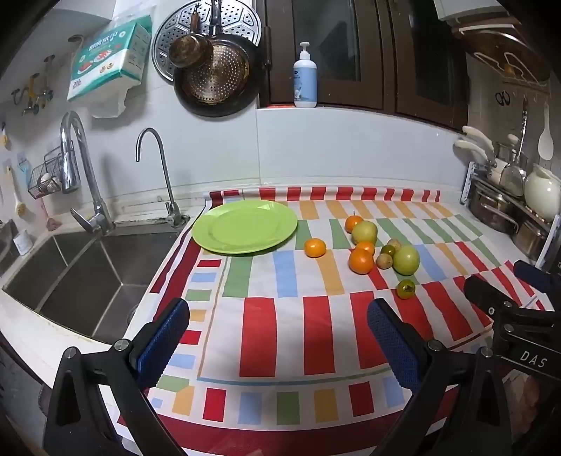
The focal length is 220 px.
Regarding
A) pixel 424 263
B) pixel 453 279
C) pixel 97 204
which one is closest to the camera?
pixel 453 279

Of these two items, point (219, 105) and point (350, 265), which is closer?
point (350, 265)

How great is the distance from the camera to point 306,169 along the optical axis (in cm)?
54.6

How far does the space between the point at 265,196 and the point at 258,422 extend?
0.501 metres

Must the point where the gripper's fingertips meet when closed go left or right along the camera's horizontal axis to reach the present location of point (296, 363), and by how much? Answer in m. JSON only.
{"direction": "right", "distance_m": 0.020}

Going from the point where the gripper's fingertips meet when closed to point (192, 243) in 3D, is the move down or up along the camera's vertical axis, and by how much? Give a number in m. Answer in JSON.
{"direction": "up", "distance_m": 0.025}

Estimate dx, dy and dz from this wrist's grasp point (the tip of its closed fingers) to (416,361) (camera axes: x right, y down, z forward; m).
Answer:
(0.050, 0.009, -0.075)

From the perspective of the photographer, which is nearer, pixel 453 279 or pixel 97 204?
pixel 453 279

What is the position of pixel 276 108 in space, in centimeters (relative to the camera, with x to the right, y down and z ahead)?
(-0.4, -31.7, 45.8)

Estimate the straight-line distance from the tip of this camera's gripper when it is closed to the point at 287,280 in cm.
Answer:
19.0

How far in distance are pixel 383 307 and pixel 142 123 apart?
0.657 meters

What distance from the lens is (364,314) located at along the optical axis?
255 millimetres

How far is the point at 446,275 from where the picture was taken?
29.5 centimetres

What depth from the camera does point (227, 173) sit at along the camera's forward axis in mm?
546

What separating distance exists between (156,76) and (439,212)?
874 millimetres

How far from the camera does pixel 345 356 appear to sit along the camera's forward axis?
0.207 meters

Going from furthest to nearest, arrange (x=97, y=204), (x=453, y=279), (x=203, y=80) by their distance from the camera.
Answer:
(x=97, y=204) > (x=203, y=80) > (x=453, y=279)

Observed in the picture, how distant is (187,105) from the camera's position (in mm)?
422

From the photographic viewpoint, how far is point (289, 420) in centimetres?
15.0

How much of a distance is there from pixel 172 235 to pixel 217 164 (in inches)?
8.52

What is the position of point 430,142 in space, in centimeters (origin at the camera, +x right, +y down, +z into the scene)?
(46.2, -29.1, 48.5)

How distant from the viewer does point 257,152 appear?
518mm

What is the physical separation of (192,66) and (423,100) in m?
0.671

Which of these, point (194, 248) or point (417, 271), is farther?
point (194, 248)

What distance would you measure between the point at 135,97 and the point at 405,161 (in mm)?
793

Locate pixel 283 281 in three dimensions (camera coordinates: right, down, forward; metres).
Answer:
(0.008, 0.064, 0.315)

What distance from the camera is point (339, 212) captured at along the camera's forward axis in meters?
0.501
